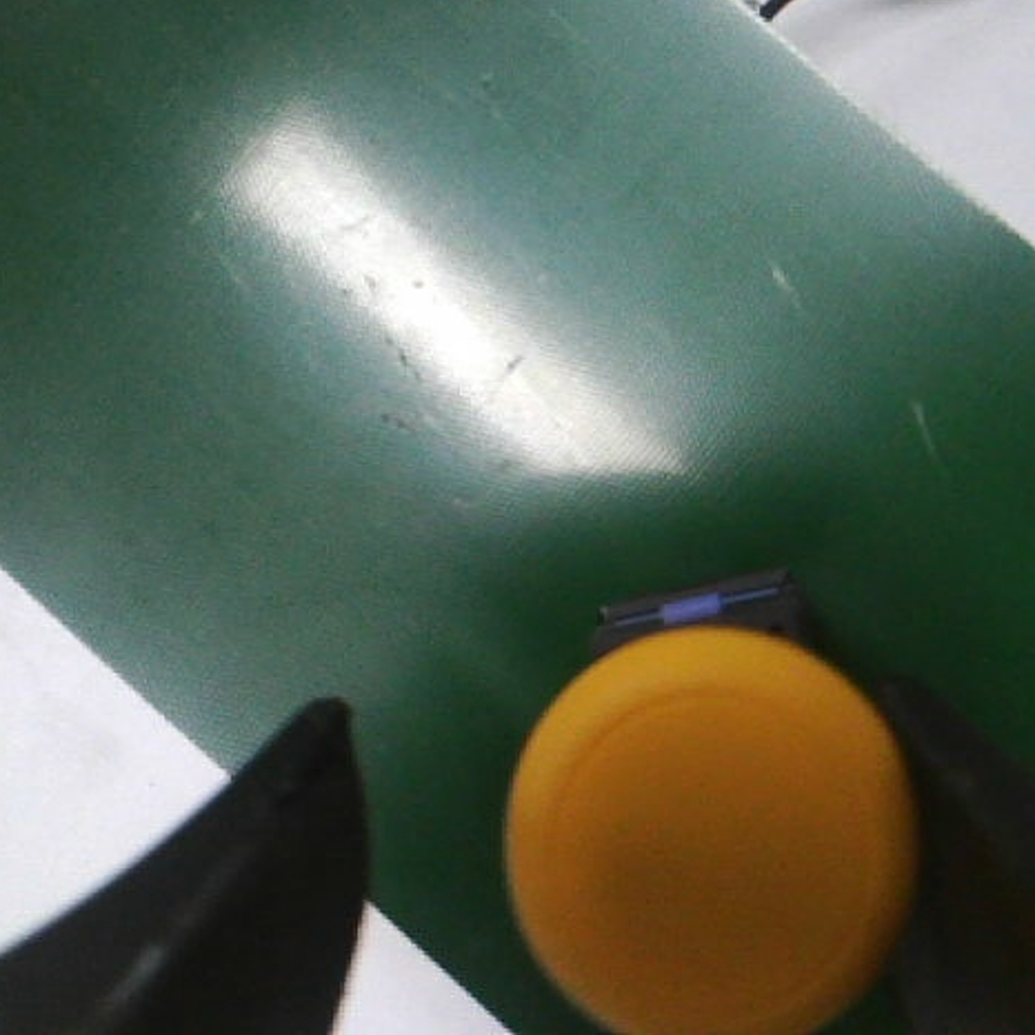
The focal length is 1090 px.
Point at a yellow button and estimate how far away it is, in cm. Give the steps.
Location: (714, 825)
Edges: (509, 830), (913, 830)
Span in the image = 913 − 509 = 404 px
Actual span ≈ 3.6 cm
Depth = focal length × actual span / span in the image = 1090 × 3.6 / 404 = 9.7 cm
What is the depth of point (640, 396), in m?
0.176
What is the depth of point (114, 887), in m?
0.077
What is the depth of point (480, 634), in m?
0.176
